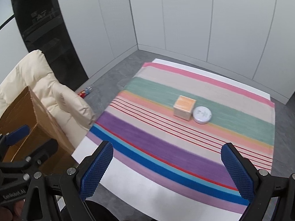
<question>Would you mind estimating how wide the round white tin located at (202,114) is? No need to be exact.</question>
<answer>I'd say 6cm.</answer>
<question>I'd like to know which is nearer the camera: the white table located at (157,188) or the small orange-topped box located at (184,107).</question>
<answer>The white table.</answer>
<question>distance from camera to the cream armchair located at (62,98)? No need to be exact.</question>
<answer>About 42cm from the camera.</answer>
